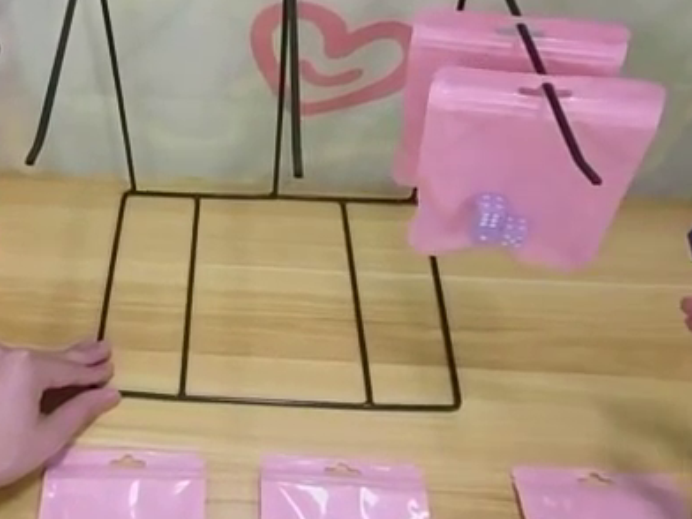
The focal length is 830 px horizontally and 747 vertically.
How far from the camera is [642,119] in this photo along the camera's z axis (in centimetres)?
41.7

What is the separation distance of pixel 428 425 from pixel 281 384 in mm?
103

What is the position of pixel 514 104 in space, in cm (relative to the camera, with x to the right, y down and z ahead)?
(7.9, -8.4, 41.9)

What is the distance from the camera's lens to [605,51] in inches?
17.31

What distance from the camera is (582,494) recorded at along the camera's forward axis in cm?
56.8

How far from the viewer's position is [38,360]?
1.644 feet

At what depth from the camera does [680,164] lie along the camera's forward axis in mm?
711

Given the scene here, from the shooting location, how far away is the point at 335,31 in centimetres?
55.8

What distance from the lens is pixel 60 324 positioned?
59.5 cm

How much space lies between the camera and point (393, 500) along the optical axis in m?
0.541

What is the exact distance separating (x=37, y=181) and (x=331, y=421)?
332 mm

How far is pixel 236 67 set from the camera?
59.2 cm

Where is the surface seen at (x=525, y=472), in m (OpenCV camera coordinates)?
(0.112, 0.152, 0.577)

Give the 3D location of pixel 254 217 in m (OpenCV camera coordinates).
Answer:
(-0.077, -0.040, 0.689)
